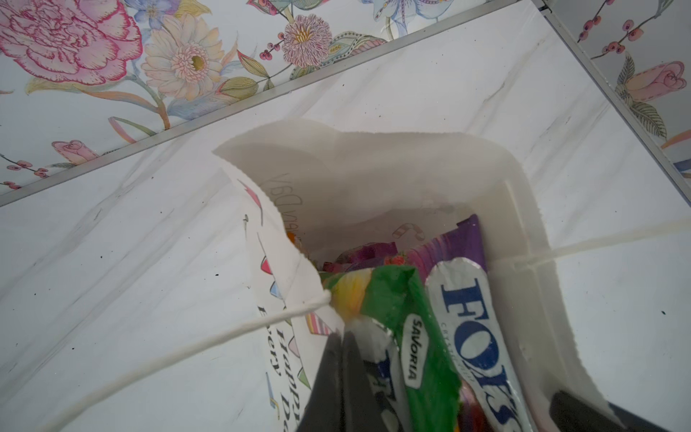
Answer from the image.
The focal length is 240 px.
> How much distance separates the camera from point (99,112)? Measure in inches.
15.4
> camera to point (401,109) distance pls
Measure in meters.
0.402
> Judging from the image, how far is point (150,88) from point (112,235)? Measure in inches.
9.0
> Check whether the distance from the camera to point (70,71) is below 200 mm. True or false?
False
